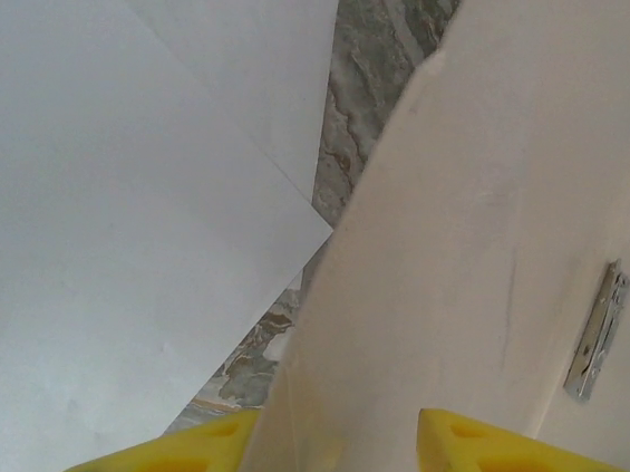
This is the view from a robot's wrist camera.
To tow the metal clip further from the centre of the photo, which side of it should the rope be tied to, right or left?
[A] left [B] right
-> B
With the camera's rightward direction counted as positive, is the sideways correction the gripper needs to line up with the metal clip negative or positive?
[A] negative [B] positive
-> B
